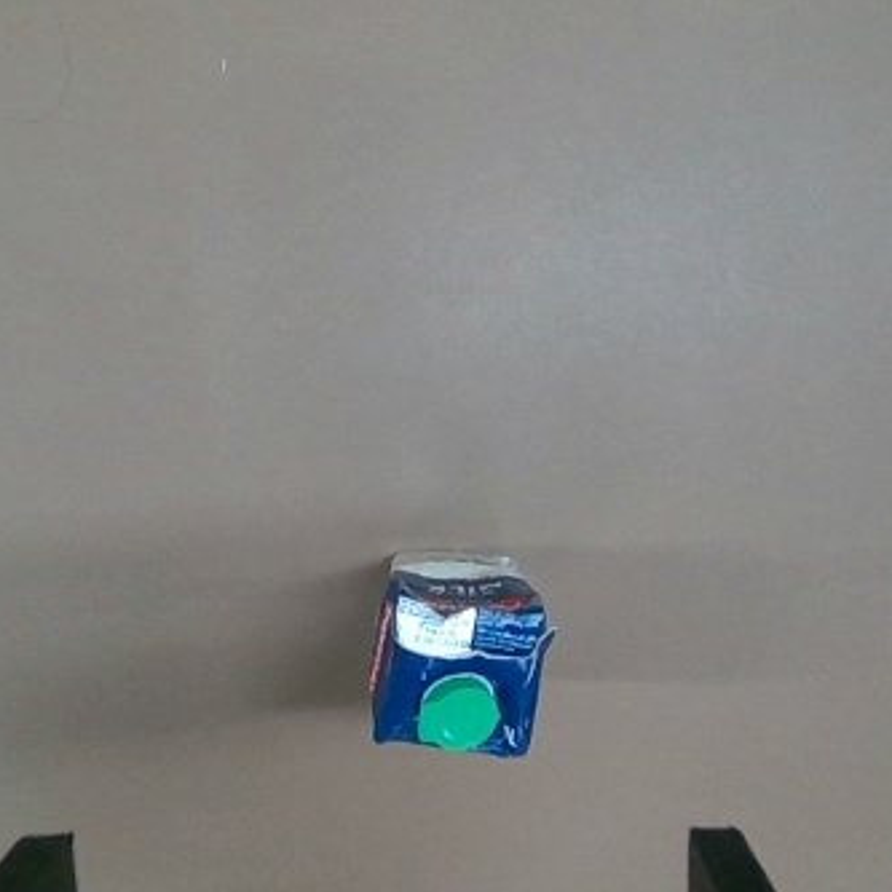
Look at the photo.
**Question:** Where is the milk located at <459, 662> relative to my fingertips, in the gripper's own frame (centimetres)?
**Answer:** Right 1.7 cm; down 5.2 cm; forward 26.5 cm.

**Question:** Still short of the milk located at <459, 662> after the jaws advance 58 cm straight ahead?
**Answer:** No.

